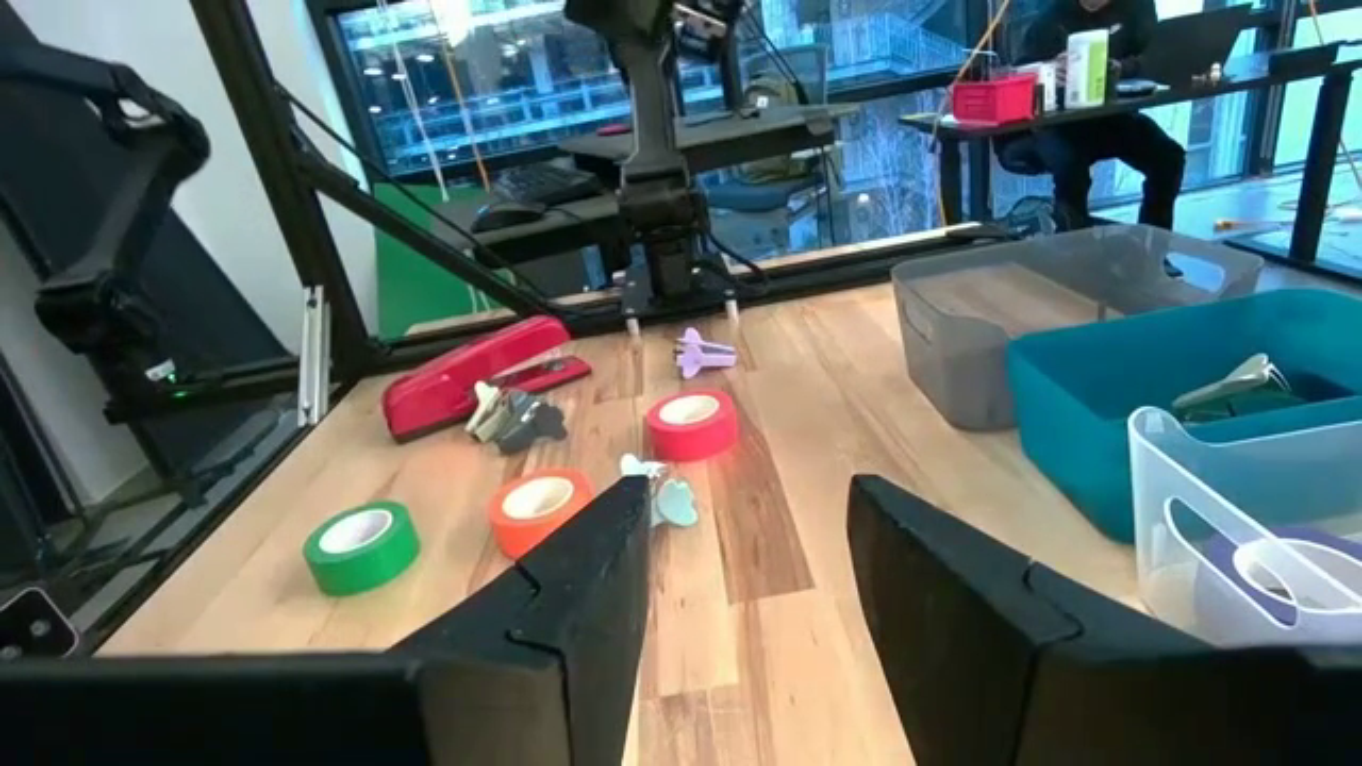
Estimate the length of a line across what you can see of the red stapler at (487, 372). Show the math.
True span: about 16.1 cm
Opposite edges: (384, 411), (554, 348)
Span in the image = sqrt((554 - 384)^2 + (411 - 348)^2) = 181 px
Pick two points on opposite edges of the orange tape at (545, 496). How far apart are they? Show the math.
True span: about 6.3 cm
Opposite edges: (494, 534), (578, 471)
Span in the image = sqrt((578 - 494)^2 + (534 - 471)^2) = 105 px
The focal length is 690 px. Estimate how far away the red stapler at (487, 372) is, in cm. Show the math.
Depth = focal length * true span / span in the image = 690 * 16.1 / 181 = 61.4 cm
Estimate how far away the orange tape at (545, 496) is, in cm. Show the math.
Depth = focal length * true span / span in the image = 690 * 6.3 / 105 = 41.4 cm
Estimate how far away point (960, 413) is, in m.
0.452
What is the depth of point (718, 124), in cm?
135.4
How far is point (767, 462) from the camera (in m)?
0.456
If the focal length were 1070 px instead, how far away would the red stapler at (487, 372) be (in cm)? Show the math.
Depth = focal length * true span / span in the image = 1070 * 16.1 / 181 = 95.2 cm
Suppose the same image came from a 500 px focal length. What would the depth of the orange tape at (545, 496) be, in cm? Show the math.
Depth = focal length * true span / span in the image = 500 * 6.3 / 105 = 30.0 cm
